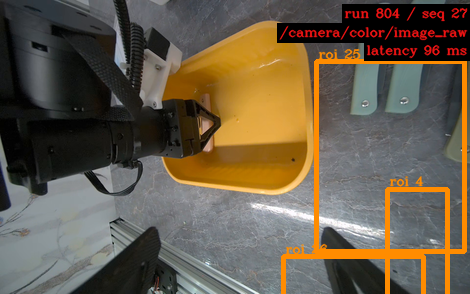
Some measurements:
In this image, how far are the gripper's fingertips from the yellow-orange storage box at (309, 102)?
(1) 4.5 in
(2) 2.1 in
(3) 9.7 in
1
